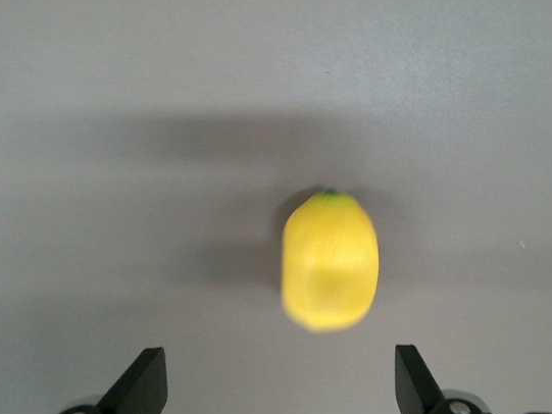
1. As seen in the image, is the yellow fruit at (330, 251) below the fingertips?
No.
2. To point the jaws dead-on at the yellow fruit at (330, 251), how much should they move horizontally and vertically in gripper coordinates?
It's 2.4 cm to the right and 3.1 cm up in the gripper's frame.
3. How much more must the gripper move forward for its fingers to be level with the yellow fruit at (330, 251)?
5.5 cm.
